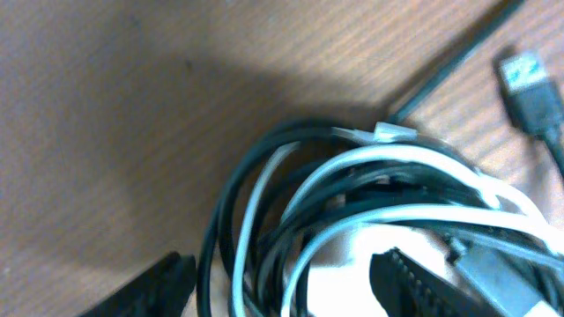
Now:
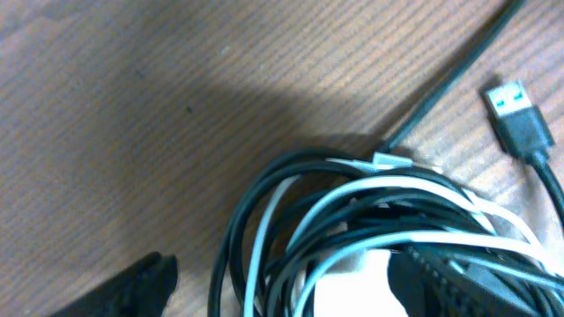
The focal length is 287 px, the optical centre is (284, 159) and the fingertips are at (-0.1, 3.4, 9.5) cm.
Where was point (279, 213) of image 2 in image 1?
[275, 180]
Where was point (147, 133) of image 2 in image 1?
[141, 86]
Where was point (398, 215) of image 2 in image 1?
[400, 187]
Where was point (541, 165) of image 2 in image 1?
[553, 141]
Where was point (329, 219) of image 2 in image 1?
[326, 190]
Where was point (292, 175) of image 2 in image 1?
[289, 142]
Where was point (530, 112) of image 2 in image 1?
[546, 87]
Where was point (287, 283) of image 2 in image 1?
[279, 258]
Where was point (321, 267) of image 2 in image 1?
[315, 242]
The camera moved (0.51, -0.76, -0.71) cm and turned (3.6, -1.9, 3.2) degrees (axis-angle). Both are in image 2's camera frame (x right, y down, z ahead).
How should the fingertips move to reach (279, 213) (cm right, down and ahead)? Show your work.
Match in image 1: (275, 180)
Lens distortion: small
Corrected for the turn = (275, 180) rotated by (-3.6, 1.9, -3.2) degrees = (286, 198)
Disparity in y = 198 - 213 = -15 px
Pixels from centre = 198 - 159 = 39 px
Depth = (focal length × move down - pixels from centre × move ahead) / disparity = (287 × (-0.76) - 39 × (-0.71)) / (-15) = (-218.12 - (-27.69)) / (-15) = -190.43 / (-15) = 12.7 cm
Right of the camera = (x - centre x) × depth / focal length = (279 - 284) × 12.7 / 287 = -0.2 cm
Down from the camera = (y - centre y) × depth / focal length = (213 - 159) × 12.7 / 287 = 2.4 cm
Offset = (right, down, depth) - fingertips = (-0.2, 2.4, 12.7) - (-0.1, 3.4, 9.5) = (-0.1, -1.0, 3.2) cm
Is that point where the fingertips would close? no
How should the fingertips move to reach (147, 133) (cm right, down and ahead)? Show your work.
Match in image 1: (141, 86)
Lens distortion: small
Corrected for the turn = (141, 86) rotated by (-3.6, 1.9, -3.2) degrees = (151, 113)
Disparity in y = 113 - 133 = -20 px
Pixels from centre = 113 - 159 = -46 px
Depth = (focal length × move down - pixels from centre × move ahead) / disparity = (287 × (-0.76) - (-46) × (-0.71)) / (-20) = (-218.12 - 32.66) / (-20) = -250.78 / (-20) = 12.5 cm
Right of the camera = (x - centre x) × depth / focal length = (147 - 284) × 12.5 / 287 = -6.0 cm
Down from the camera = (y - centre y) × depth / focal length = (133 - 159) × 12.5 / 287 = -1.1 cm
Offset = (right, down, depth) - fingertips = (-6.0, -1.1, 12.5) - (-0.1, 3.4, 9.5) = (-5.9, -4.5, 3.0) cm
Is that point where the fingertips would close? no
